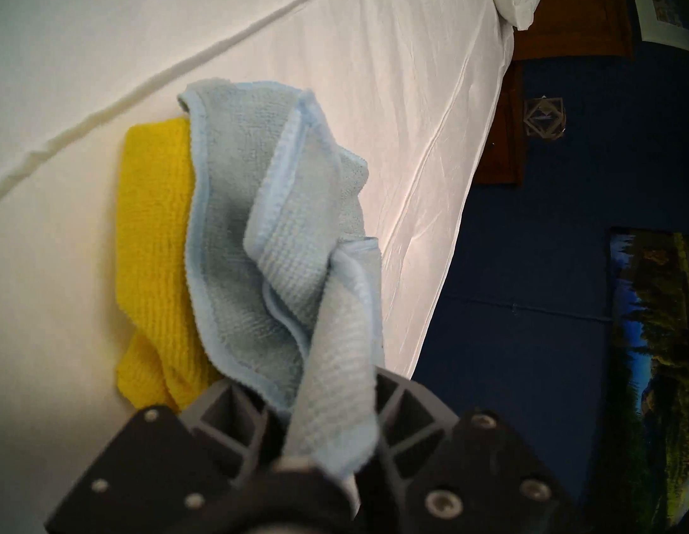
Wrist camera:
Tell me how far into the scene the yellow towel @ (156, 244) sits, measured from the camera. Round it.
Answer:
0.09 m
At what distance from the camera does the blue towel @ (269, 236) appear? Round it.
Answer:
0.09 m
What's the distance from my viewpoint to the surface at (506, 310)? Round it.
Answer:
1.17 m
